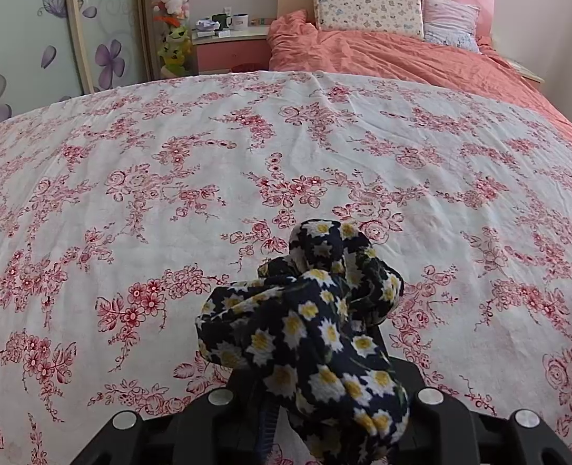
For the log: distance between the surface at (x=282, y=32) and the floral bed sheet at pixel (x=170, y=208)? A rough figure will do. 1.6 m
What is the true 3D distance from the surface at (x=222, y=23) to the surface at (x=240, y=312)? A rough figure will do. About 2.1 m apart.
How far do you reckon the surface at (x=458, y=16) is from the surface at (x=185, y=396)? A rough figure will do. The distance is about 2.4 m.
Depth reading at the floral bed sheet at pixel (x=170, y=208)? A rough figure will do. That's 0.2 m.
